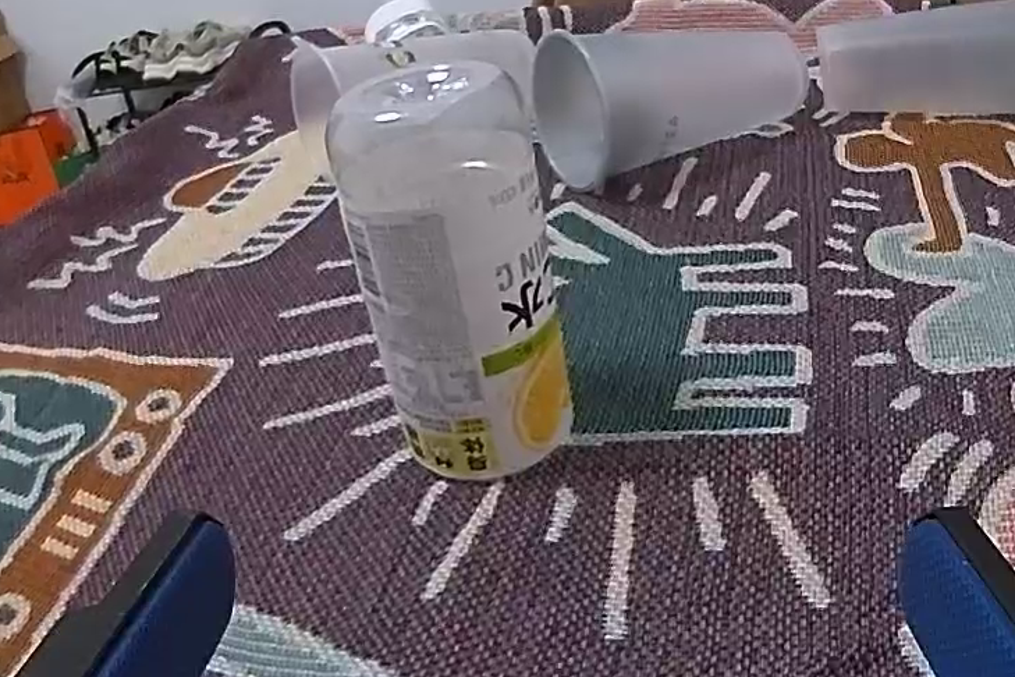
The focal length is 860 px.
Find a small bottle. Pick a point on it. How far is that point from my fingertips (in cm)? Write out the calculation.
Where the fingertips would meet: at (569, 514), depth ≈ 12.9 cm
Small bottle: at (429, 146), depth ≈ 23.4 cm
Forward = object depth − fingertip depth = 23.4 − 12.9 = 10.5 cm
Right of the fingertips ≈ -3.8 cm
Down from the fingertips ≈ -7.3 cm
Total distance = √(forward² + right² + down²) = √(10.5² + (-3.8)² + (-7.3)²) = 13.3 cm
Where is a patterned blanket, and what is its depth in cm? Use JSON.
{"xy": [638, 669], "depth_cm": 21.6}
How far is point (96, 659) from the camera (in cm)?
7.4
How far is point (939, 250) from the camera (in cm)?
36.8
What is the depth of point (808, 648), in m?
0.213
